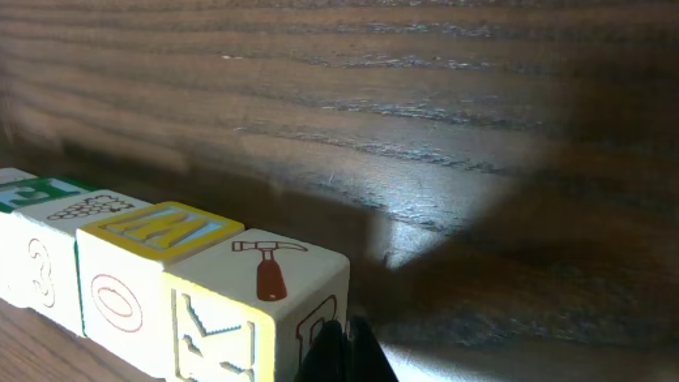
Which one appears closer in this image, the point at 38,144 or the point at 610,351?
the point at 610,351

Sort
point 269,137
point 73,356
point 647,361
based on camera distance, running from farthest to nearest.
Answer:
point 73,356
point 269,137
point 647,361

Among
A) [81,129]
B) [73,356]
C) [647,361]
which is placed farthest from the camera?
[73,356]

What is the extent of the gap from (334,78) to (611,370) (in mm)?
78

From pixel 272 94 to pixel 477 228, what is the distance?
0.055 metres

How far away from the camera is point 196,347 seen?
0.086 metres

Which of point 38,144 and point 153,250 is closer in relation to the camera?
point 153,250

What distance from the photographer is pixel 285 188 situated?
10.4 cm

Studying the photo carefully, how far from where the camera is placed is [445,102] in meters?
0.081

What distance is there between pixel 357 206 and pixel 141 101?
0.073 meters

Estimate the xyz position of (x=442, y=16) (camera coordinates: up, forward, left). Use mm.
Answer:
(32, 78, -19)

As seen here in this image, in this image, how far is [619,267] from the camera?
0.239 ft

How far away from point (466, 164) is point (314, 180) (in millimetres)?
35

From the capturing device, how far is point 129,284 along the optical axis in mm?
93

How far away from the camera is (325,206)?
99 mm

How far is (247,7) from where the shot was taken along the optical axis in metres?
0.098

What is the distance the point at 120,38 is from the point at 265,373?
10.1cm

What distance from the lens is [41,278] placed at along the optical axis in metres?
0.112

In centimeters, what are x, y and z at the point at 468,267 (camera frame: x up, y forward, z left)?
(-1.6, 8.6, -2.6)

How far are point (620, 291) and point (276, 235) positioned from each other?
0.240 feet

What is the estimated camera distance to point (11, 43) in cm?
14.8

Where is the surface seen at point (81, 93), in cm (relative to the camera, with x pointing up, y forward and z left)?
(3.1, 13.5, 8.3)
